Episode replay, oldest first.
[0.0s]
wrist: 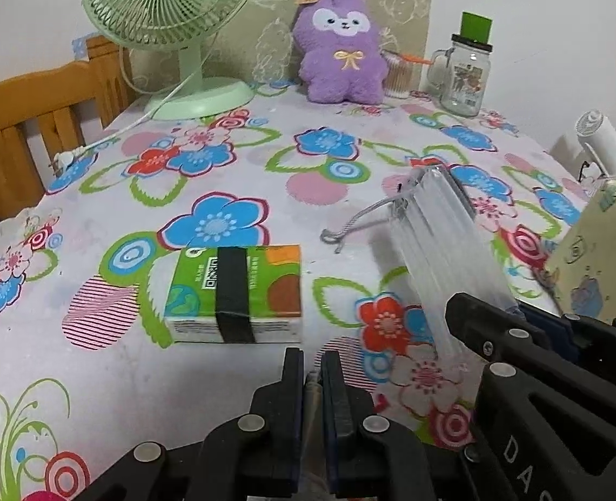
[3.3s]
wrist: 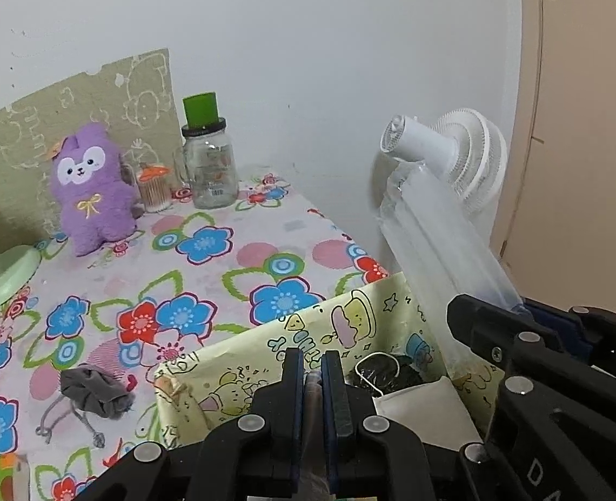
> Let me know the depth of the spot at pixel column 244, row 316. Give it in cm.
33.9 centimetres
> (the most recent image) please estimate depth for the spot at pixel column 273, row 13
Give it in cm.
53.7 centimetres
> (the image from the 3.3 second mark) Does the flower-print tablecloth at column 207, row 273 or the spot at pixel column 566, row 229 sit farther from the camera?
The spot at pixel column 566, row 229
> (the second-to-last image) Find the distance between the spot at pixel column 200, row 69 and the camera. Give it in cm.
43.9 centimetres
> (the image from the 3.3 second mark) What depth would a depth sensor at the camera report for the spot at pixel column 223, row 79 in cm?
57.0 centimetres
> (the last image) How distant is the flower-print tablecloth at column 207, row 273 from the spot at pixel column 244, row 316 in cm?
9.6 centimetres
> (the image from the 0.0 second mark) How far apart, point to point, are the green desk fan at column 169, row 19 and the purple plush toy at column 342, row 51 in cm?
25.5 centimetres
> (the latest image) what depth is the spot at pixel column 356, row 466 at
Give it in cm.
6.5 centimetres
